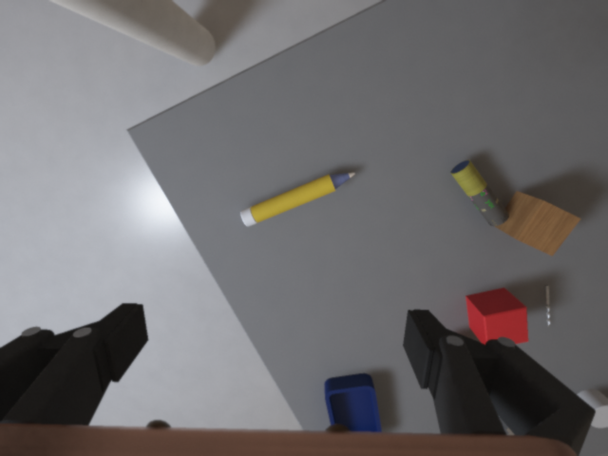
the cylinder vert. offset from the gripper axis, wrist cam (cm; use signs: + is down):
22.4
the block at (497, 315) forward offset from the fingertips along the gripper's axis (cm):
16.0
fingertip aim correction toward the tray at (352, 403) (cm; use signs: + is right and down):
[6.6, 24.5]
hand-frame displacement to the battery (cm; count right and down and forward as positive):
[16.3, -0.9, 18.1]
Wrist-cam up/down from the gripper's centerline toward the surface at (436, 139):
up
claw tip to the marker distance (cm):
18.4
